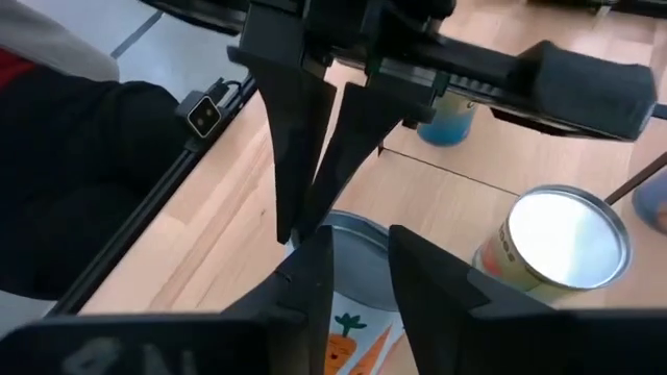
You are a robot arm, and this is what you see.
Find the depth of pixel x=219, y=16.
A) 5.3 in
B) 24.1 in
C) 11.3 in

A) 5.3 in

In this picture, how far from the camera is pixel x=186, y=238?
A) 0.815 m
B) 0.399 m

B) 0.399 m

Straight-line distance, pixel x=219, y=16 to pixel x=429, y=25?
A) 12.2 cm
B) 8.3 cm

B) 8.3 cm

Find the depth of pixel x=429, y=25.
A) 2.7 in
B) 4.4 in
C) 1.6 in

B) 4.4 in

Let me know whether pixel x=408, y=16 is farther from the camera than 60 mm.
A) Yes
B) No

A) Yes

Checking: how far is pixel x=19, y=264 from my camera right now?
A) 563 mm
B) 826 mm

A) 563 mm

